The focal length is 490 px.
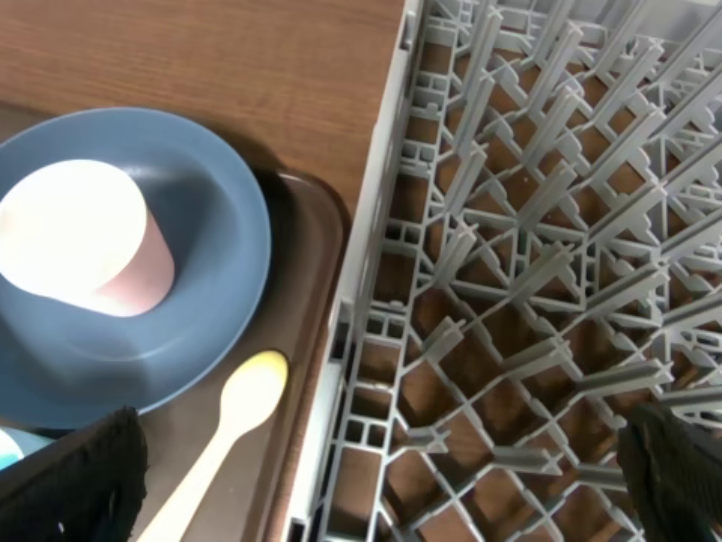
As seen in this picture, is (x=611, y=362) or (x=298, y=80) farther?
(x=298, y=80)

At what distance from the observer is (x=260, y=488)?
288mm

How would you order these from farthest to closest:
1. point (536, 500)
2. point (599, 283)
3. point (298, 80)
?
1. point (298, 80)
2. point (599, 283)
3. point (536, 500)

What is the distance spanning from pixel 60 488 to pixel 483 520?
275 millimetres

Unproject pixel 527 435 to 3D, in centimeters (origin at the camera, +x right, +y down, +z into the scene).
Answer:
(10.3, 10.2, 29.9)

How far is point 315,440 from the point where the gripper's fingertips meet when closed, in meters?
0.123

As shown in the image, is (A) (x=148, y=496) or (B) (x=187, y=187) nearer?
(A) (x=148, y=496)

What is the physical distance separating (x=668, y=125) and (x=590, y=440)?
245mm

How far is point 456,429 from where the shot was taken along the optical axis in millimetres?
307

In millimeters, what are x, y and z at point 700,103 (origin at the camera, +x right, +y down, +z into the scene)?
(244, -121, 341)

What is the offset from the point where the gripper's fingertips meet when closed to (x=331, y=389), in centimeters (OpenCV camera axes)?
(-1.5, 1.8, 12.3)

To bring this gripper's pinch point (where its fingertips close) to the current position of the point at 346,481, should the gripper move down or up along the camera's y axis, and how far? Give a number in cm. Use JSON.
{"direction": "down", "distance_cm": 9.2}

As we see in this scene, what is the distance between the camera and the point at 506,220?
341 mm

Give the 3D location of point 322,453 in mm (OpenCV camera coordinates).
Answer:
(-16, 79, 212)

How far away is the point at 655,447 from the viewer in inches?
3.14

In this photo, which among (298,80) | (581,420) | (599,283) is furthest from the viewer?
(298,80)

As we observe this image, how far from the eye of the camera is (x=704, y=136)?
1.215 feet

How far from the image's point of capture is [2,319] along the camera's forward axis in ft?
1.010

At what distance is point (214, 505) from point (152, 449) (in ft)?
0.165

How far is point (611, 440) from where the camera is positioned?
307mm

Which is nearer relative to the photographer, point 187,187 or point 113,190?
point 113,190

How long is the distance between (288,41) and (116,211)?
0.771 ft

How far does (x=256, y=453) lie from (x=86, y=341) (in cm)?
13.2

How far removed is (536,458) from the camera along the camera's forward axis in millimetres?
285

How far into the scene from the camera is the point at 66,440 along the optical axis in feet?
0.260

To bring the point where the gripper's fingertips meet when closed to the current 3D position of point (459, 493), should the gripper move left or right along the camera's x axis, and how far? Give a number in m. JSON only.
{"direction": "right", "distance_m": 0.054}

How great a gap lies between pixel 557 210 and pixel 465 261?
0.274ft
